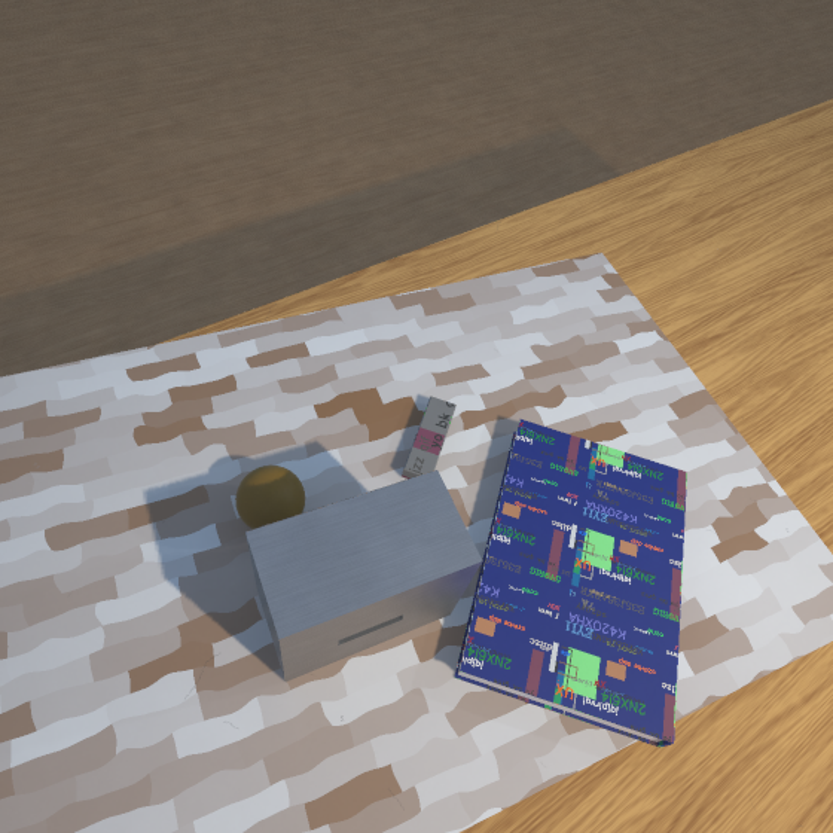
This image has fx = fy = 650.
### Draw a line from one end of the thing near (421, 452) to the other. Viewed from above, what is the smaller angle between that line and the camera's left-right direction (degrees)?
73

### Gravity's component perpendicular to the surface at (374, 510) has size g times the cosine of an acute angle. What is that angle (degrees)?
0

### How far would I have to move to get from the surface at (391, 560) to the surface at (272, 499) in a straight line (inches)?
3.7

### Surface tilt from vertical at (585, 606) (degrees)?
90

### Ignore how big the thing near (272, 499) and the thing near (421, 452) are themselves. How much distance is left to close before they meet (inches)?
2.6

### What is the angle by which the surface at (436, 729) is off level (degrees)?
0

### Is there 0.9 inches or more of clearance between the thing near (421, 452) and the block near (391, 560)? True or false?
true

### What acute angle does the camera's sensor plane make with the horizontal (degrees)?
34

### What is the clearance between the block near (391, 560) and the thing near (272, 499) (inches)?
0.9

